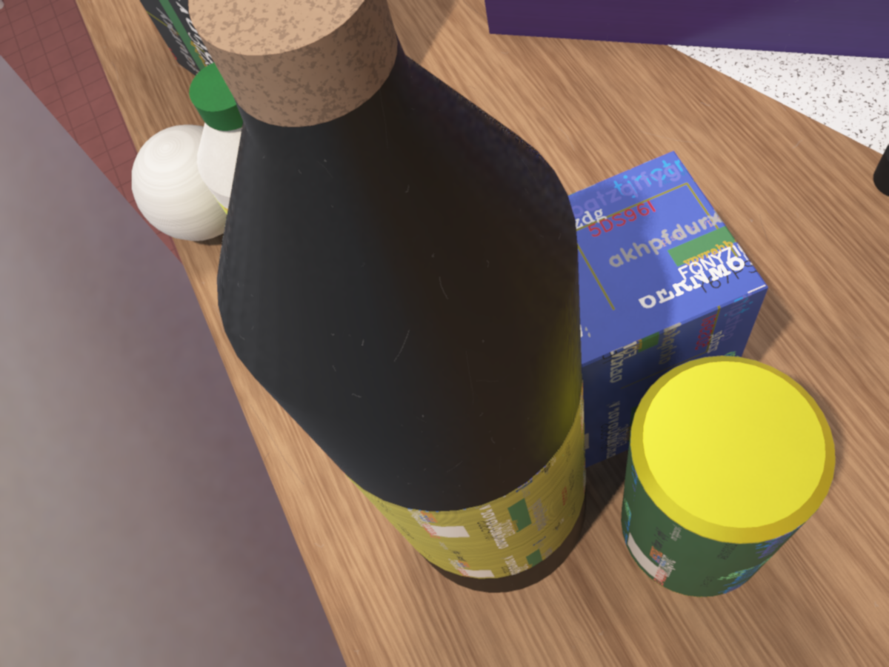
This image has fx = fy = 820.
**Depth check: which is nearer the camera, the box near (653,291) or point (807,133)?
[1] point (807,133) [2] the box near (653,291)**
2

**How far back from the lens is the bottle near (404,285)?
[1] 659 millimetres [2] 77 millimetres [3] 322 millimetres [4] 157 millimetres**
4

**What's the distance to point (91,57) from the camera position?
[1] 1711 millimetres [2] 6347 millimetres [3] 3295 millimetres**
1

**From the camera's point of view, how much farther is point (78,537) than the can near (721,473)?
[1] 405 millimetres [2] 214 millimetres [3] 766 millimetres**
2

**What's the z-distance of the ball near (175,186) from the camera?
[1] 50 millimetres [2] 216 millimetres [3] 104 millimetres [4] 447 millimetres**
4

